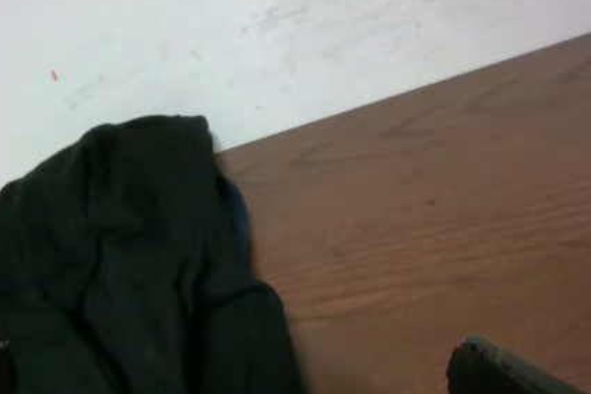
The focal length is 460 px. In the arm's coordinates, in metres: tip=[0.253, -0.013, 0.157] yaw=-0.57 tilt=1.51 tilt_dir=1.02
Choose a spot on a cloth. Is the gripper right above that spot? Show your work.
Cloth: pixel (101, 273)
Where the gripper would land: below the image
Gap right in the image: about -0.139 m
Gap up in the image: about 0.206 m
Image right, in the arm's axes = (cos(yaw), sin(yaw)) = (cos(-0.57), sin(-0.57)) = (0.842, -0.540)
Image up, in the arm's axes = (-sin(yaw), cos(yaw)) = (0.540, 0.842)
Move = gap right * image right + gap up * image up = -0.139 * (0.842, -0.540) + 0.206 * (0.540, 0.842) = (-0.006, 0.249) m
Target = tip + move = (0.253, -0.013) + (-0.006, 0.249) = (0.247, 0.236) m
Distance to move = sqrt((-0.006)^2 + 0.249^2) = 0.249 m
Lined up (within 0.02 m)? 0.249 >= 0.02, so no
